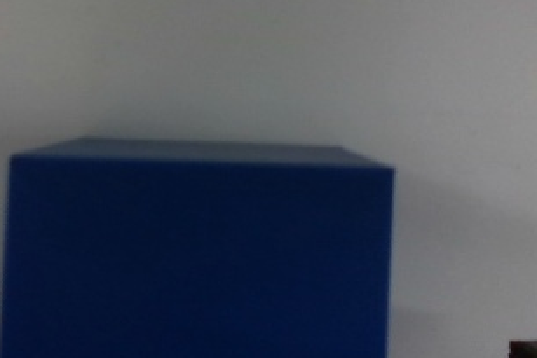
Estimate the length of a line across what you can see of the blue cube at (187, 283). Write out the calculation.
Actual span ≈ 6.0 cm
Opposite edges: (4, 278), (388, 289)
Span in the image = sqrt((388 - 4)^2 + (289 - 278)^2) = 384 px
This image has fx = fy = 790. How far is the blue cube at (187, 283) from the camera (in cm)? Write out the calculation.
Distance from the camera = focal length * actual span / span in the image = 790 * 6.0 / 384 = 12.3 cm
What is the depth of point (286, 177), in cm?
12.3
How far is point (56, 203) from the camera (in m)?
0.122
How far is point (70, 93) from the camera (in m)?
0.161
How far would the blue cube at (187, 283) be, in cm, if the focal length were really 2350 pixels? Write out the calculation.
Distance from the camera = focal length * actual span / span in the image = 2350 * 6.0 / 384 = 36.7 cm
